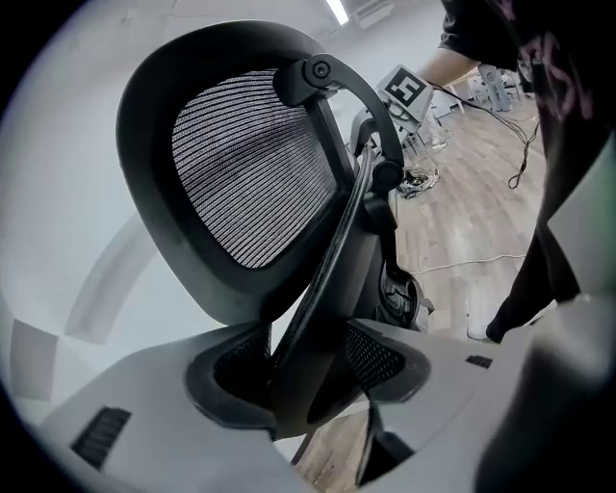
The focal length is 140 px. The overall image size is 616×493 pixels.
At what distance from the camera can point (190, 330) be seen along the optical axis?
54.9cm

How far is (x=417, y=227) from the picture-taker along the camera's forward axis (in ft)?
3.888

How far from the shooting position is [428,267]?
0.916 metres

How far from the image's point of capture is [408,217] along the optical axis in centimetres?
133.1

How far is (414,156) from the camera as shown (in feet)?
6.176

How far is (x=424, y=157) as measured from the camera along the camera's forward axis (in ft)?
5.485

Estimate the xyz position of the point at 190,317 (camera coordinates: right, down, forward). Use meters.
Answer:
(-0.604, 0.356, 0.571)

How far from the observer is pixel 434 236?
3.288 feet

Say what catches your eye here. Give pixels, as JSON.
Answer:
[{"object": "mesh headrest", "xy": [255, 163]}]

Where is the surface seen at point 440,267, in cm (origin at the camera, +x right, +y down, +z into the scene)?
(95.9, 14.6, 84.5)

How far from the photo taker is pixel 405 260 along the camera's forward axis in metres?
1.105
